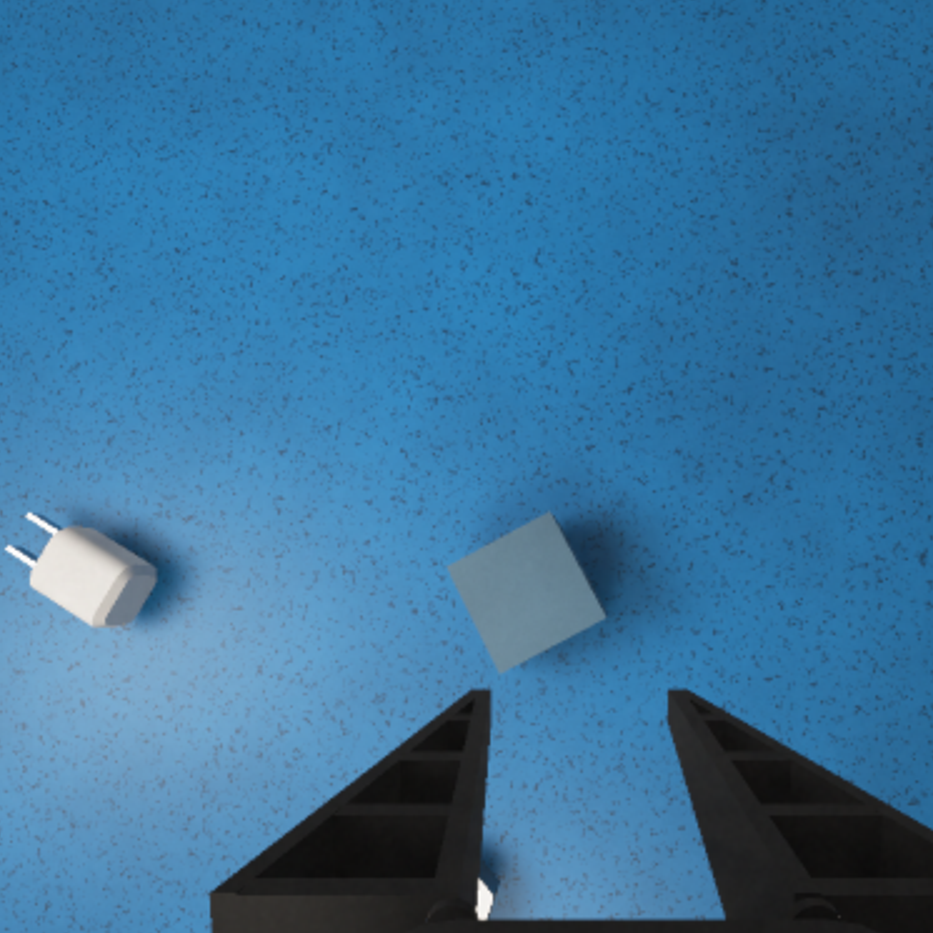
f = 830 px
After a 3.5 cm push forward along its pointing axis, is the end effector still shy of the block? Yes.
I need the distance from the fingertips to the charger. In centimetres, please. Around 18.6 cm to the charger.
Q: lateral offset of the block from the end effector's fingertips. In centimetres, please. My estimate is 1.0 cm to the left.
Is the spot at pixel column 809, row 368 leftward or rightward of the gripper? Easy: right.
Teleop check: in the wrist view, should I jog up or down to line up with the spot at pixel column 809, row 368, and how far? In centimetres, please. About 6.3 cm up.
Forward gap along the tool axis between gripper tips and the spot at pixel column 208, row 649? In centimetres, please. 11.8 cm from the fingertips.
